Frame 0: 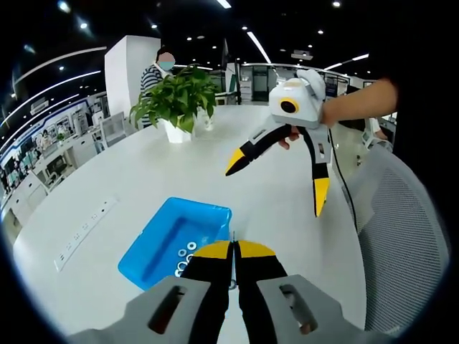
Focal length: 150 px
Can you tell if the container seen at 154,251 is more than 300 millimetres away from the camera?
no
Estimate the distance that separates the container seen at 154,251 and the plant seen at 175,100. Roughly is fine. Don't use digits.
four hundred ninety-nine millimetres
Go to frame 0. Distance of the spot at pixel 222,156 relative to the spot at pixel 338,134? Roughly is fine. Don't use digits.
three thousand nine hundred ninety-four millimetres
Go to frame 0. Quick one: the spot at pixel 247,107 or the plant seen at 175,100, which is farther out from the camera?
the spot at pixel 247,107
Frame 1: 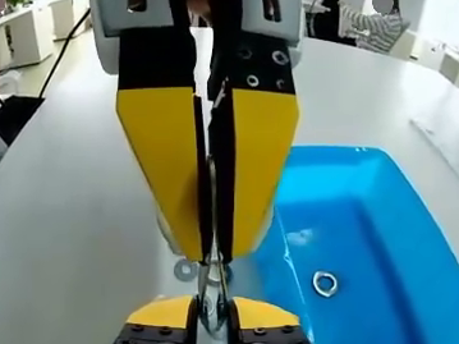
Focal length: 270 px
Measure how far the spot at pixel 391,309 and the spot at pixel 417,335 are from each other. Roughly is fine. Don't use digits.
thirty millimetres
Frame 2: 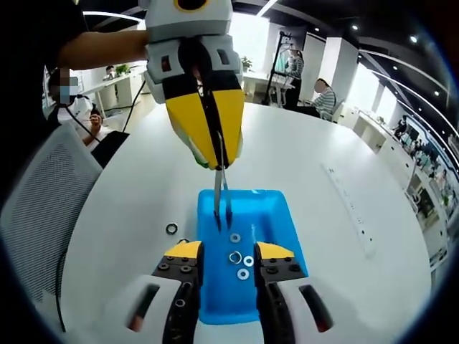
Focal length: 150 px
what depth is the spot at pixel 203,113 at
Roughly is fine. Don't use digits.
eighty millimetres
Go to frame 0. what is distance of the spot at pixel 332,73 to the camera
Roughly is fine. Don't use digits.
four thousand twenty-seven millimetres
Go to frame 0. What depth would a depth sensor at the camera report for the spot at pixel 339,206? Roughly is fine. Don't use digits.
two hundred seventy-six millimetres
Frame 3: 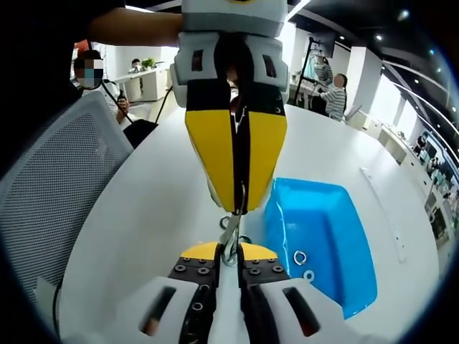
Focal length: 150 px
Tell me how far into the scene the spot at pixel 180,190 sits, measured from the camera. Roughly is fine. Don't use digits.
two hundred eight millimetres
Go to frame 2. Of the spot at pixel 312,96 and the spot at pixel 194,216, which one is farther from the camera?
the spot at pixel 312,96
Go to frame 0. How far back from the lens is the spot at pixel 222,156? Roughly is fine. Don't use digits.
five hundred nine millimetres
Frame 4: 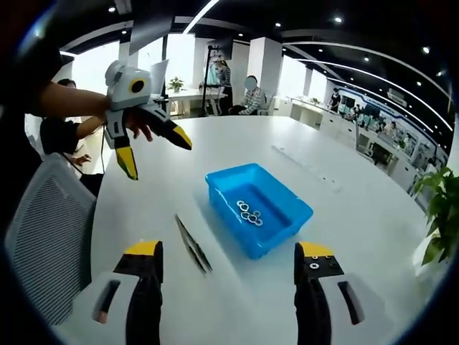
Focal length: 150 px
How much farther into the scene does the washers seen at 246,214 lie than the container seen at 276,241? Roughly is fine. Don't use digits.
ninety-five millimetres
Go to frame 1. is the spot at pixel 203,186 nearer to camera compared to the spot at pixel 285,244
yes
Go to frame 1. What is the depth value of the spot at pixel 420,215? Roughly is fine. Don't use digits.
one hundred fifty-four millimetres
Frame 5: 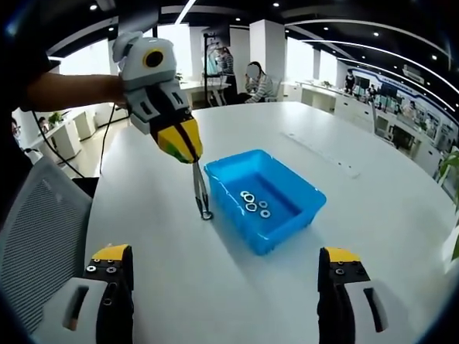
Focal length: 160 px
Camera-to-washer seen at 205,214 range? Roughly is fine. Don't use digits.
two hundred fifty millimetres
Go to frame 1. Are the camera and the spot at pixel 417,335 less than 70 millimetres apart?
no
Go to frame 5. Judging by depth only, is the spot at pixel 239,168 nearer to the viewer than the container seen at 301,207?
no
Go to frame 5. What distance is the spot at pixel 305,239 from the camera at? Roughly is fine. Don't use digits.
two hundred five millimetres
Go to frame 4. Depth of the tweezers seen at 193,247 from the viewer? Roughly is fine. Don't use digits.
two hundred nine millimetres
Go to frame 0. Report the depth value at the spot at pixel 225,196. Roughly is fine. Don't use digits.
three hundred thirty-seven millimetres
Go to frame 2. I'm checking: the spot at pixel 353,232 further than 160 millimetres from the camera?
yes
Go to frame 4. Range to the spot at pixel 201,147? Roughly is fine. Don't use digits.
four hundred eighty-eight millimetres
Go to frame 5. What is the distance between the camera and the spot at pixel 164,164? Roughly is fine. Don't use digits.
three hundred seventy-five millimetres
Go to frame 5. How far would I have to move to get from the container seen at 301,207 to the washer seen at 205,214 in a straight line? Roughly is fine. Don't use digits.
one hundred fifty-four millimetres
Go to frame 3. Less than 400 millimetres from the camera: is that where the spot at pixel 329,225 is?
yes
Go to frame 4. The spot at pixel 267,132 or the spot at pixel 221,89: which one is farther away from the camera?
the spot at pixel 221,89
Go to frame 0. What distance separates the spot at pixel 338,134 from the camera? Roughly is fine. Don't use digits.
three thousand one hundred ninety-one millimetres
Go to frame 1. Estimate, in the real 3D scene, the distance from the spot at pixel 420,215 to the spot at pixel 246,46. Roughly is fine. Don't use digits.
one hundred sixty-five millimetres
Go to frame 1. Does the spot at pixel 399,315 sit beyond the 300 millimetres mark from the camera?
no
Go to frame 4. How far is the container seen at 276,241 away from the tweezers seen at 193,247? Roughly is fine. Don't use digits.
one hundred twenty-two millimetres
